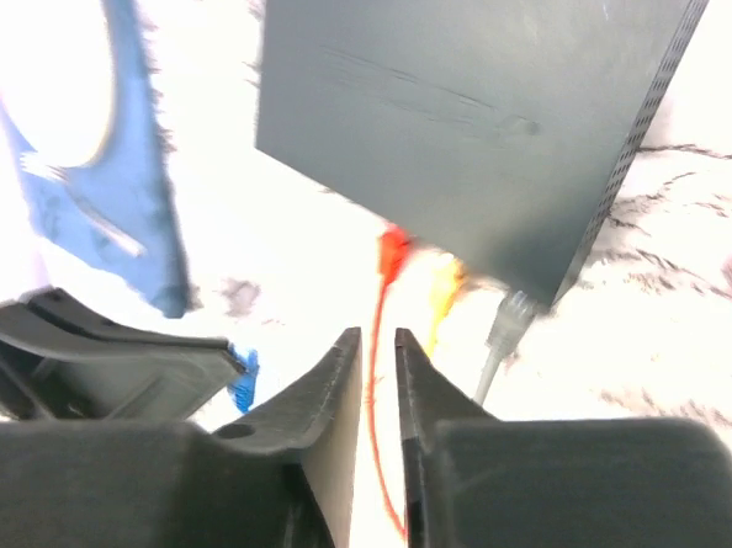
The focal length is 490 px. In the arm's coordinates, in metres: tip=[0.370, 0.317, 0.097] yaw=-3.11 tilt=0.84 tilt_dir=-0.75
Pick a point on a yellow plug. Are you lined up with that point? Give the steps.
Yellow plug: at (450, 276)
Going straight down, the gripper lands at: (490, 279)
Error right in the picture ~ -0.011 m
Error up in the picture ~ 0.003 m
Picture right, in the arm's axes = (cos(yaw), sin(yaw)) = (cos(-3.11), sin(-3.11)) = (-1.000, -0.032)
Picture up, in the arm's axes = (-sin(yaw), cos(yaw)) = (0.032, -1.000)
Move = error right * picture right + error up * picture up = -0.011 * (-1.000, -0.032) + 0.003 * (0.032, -1.000) = (0.011, -0.003) m
Target = tip + move = (0.370, 0.317) + (0.011, -0.003) = (0.381, 0.314) m
Length of the move = sqrt(0.011**2 + (-0.003)**2) = 0.011 m
Lined up (within 0.02 m)? 0.011 < 0.02, so yes
